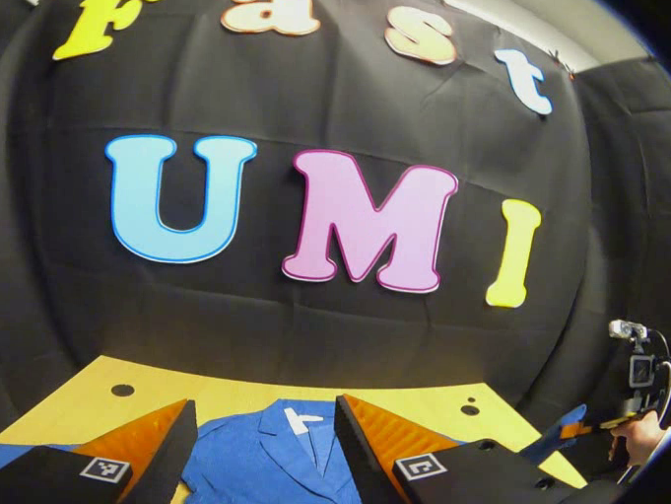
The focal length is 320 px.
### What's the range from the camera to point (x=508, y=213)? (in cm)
71.0 cm

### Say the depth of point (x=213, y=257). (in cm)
63.8 cm

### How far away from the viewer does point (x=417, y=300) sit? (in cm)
73.1 cm

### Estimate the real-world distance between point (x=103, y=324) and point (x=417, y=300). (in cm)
79.0 cm

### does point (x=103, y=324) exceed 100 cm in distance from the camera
No

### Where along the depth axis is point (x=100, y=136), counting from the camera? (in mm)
526 mm

